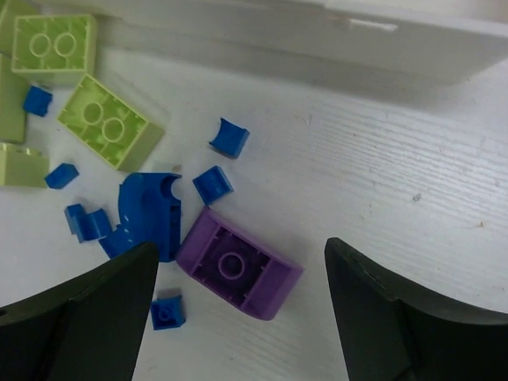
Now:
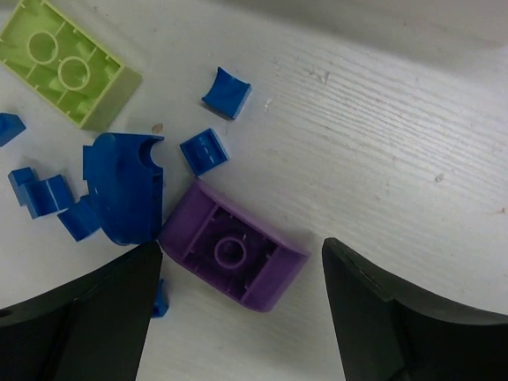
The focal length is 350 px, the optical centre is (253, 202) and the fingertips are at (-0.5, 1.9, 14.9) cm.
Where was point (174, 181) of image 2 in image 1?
[189, 211]
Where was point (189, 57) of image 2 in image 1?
[200, 112]
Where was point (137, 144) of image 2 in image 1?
[158, 180]
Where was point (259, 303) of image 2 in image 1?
[258, 310]
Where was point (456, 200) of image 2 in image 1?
[435, 217]
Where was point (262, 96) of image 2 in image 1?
[258, 138]
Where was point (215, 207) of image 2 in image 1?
[218, 227]
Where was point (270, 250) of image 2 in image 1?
[264, 263]
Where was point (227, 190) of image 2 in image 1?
[230, 215]
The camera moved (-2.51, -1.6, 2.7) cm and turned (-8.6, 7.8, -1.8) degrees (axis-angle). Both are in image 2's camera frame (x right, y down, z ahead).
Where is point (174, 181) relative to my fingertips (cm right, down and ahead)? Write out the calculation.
Match in image 1: (189, 211)
Lens distortion: small
Without the rotation = (189, 211) rotated by (8.6, -7.8, 1.8) degrees = (138, 155)
Disparity in x = 138 - 174 = -36 px
Pixels from centre = 138 - 253 = -115 px
Depth = (focal length * move right - pixels from centre * move ahead) / disparity = (350 * (-2.51) - (-115) * 2.7) / (-36) = (-878.5 - (-310.5)) / (-36) = -568 / (-36) = 15.8 cm
Right of the camera = (x - centre x) * depth / focal length = (174 - 253) * 15.8 / 350 = -3.6 cm
Down from the camera = (y - centre y) * depth / focal length = (181 - 202) * 15.8 / 350 = -0.9 cm
From the fingertips = (right, down, depth) - fingertips = (-3.6, -0.9, 15.8) - (-0.5, 1.9, 14.9) = (-3.1, -2.8, 0.9) cm
Between the fingers? no
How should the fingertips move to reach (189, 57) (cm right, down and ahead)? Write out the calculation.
Match in image 1: (200, 112)
Lens distortion: small
Without the rotation = (200, 112) rotated by (8.6, -7.8, 1.8) degrees = (150, 47)
Disparity in x = 150 - 189 = -39 px
Pixels from centre = 150 - 253 = -103 px
Depth = (focal length * move right - pixels from centre * move ahead) / disparity = (350 * (-2.51) - (-103) * 2.7) / (-39) = (-878.5 - (-278.1)) / (-39) = -600.4 / (-39) = 15.4 cm
Right of the camera = (x - centre x) * depth / focal length = (189 - 253) * 15.4 / 350 = -2.8 cm
Down from the camera = (y - centre y) * depth / focal length = (57 - 202) * 15.4 / 350 = -6.4 cm
From the fingertips = (right, down, depth) - fingertips = (-2.8, -6.4, 15.4) - (-0.5, 1.9, 14.9) = (-2.3, -8.3, 0.5) cm
Between the fingers? no
